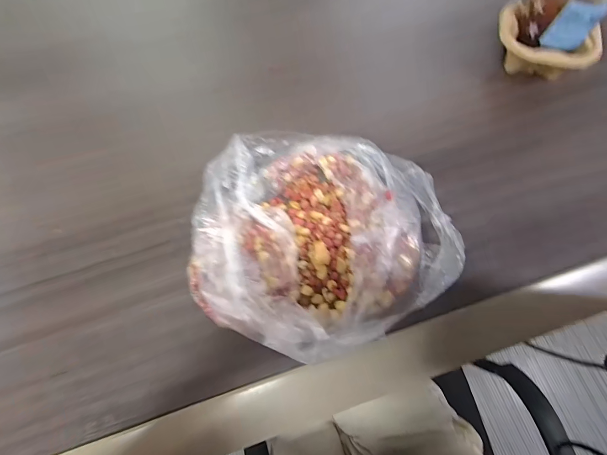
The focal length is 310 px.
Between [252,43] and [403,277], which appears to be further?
[252,43]

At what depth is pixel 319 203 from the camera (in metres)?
0.340

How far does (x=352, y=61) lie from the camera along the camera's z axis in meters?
0.909

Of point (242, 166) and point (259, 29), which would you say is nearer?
point (242, 166)

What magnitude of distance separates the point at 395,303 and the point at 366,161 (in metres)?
0.155

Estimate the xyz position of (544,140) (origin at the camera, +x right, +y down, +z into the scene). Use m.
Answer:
(0.315, -0.115, 0.410)

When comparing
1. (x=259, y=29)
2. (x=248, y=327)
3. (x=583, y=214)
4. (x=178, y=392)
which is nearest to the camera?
(x=248, y=327)

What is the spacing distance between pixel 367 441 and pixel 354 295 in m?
0.245

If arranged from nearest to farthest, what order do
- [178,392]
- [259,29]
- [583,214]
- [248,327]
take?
[248,327] → [178,392] → [583,214] → [259,29]

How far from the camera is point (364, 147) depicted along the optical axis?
355 mm

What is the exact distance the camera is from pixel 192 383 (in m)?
0.298

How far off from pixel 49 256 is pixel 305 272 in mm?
294

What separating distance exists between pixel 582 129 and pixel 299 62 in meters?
0.742

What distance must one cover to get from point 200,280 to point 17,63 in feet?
1.649

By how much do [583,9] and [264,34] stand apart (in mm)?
765

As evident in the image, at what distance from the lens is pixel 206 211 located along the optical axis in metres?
0.320

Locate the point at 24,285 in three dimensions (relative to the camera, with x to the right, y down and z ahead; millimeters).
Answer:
(-293, 61, 329)

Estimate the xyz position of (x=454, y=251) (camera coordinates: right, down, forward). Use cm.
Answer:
(14.3, 2.2, 29.6)

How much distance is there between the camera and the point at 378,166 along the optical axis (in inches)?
13.36

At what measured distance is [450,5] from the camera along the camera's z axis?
841 mm

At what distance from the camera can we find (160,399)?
0.284 meters

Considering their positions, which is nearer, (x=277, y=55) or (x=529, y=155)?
(x=529, y=155)

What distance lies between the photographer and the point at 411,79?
87.2 centimetres
